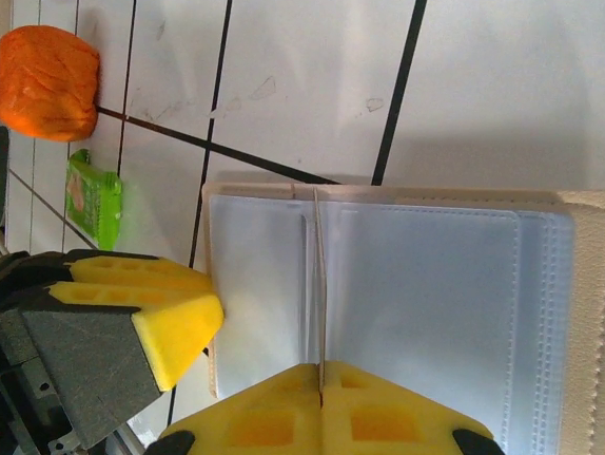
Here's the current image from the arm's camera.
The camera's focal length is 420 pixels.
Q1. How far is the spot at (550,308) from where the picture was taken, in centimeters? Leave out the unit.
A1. 9.7

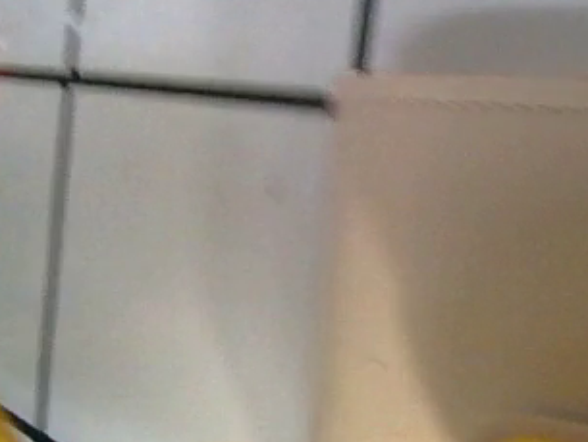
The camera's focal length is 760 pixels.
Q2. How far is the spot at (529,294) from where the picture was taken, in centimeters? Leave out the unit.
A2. 9.4

